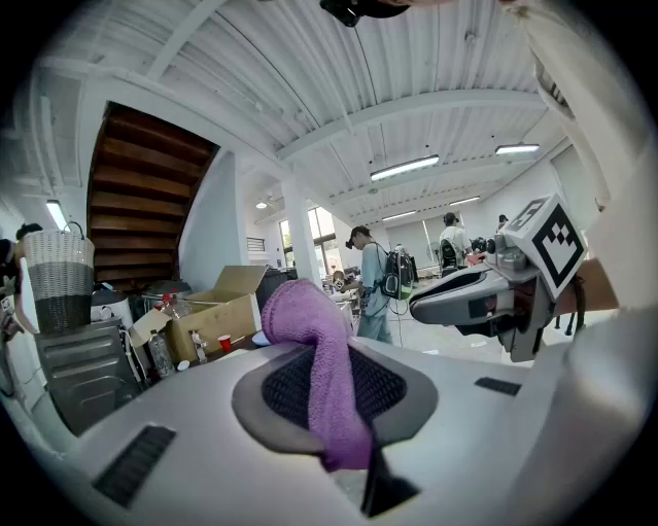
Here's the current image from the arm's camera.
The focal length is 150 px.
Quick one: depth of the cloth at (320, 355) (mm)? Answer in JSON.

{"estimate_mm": 86}

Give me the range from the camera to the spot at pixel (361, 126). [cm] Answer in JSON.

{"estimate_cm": 140.4}

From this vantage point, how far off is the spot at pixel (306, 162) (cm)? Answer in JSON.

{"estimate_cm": 220.3}

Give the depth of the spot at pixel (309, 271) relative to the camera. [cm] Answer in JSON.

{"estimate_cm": 200.0}

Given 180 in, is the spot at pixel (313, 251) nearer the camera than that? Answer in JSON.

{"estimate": true}

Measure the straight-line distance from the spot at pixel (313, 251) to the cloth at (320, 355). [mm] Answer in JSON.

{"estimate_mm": 2068}

